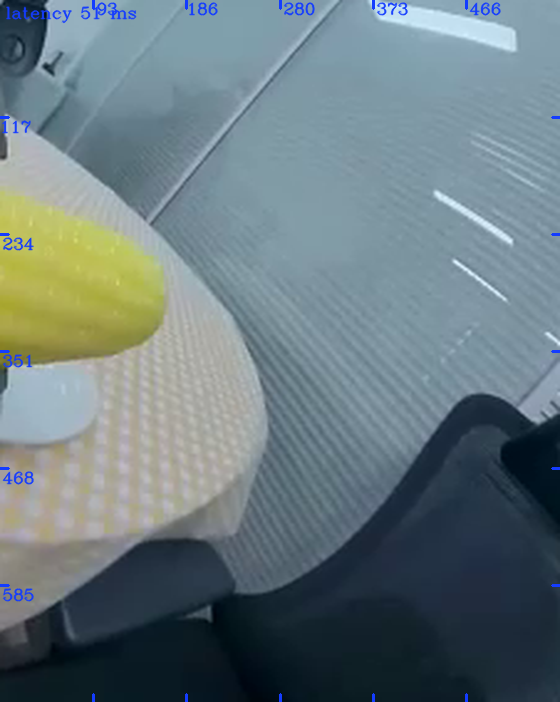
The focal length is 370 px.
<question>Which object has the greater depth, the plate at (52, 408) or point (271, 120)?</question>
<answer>point (271, 120)</answer>
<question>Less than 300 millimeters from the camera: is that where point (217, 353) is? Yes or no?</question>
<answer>no</answer>
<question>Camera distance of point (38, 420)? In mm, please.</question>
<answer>220 millimeters</answer>
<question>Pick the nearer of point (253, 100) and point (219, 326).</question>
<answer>point (219, 326)</answer>
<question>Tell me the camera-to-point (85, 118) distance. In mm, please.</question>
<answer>1631 millimeters</answer>
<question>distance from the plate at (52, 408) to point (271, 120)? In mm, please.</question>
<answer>1059 millimeters</answer>
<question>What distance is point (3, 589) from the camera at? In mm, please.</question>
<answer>193 millimeters</answer>
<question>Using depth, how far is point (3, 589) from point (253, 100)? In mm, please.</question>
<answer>1285 millimeters</answer>
